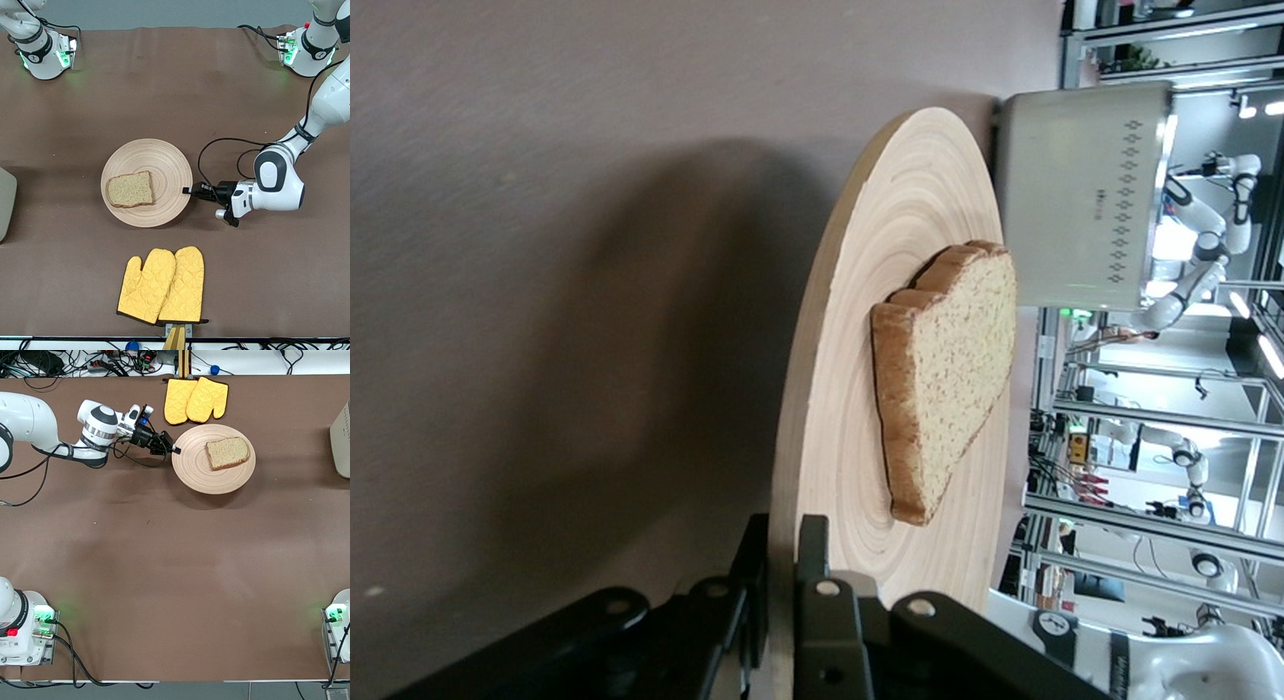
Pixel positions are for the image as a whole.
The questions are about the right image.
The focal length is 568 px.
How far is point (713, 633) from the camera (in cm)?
9.8
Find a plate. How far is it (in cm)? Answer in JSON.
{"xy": [844, 378], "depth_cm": 21.9}
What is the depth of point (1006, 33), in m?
0.683
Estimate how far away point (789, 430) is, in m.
0.142
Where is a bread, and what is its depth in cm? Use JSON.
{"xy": [951, 372], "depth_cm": 27.3}
